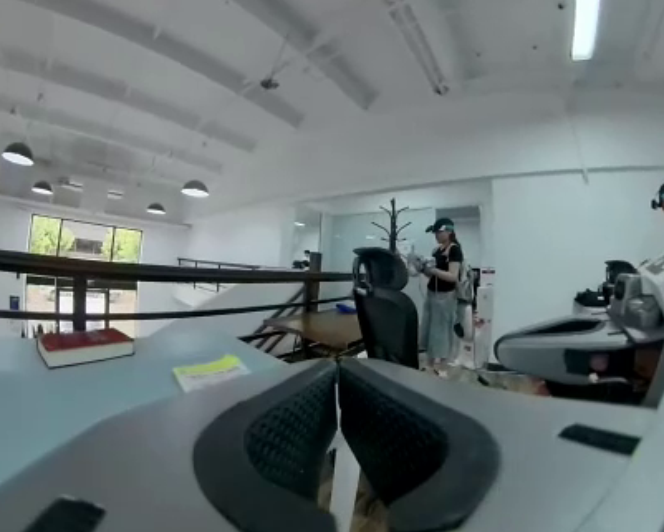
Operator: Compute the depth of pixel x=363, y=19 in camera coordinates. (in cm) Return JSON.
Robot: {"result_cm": 194.6}
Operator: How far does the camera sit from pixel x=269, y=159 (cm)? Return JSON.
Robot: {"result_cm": 512.6}
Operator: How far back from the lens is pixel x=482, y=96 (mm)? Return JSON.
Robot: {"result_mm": 2611}
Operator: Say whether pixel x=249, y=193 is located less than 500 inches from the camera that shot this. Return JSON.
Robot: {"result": true}
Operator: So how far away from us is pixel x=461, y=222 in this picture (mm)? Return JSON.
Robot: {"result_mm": 4705}
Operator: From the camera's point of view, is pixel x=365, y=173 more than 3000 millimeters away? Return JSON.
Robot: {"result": true}
